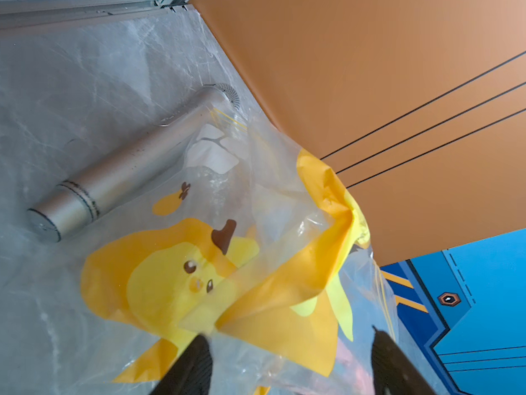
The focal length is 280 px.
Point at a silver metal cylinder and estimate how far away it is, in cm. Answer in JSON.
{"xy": [91, 193], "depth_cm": 18.6}
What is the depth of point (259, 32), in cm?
43.7
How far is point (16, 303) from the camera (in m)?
0.161
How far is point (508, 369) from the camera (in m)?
0.687
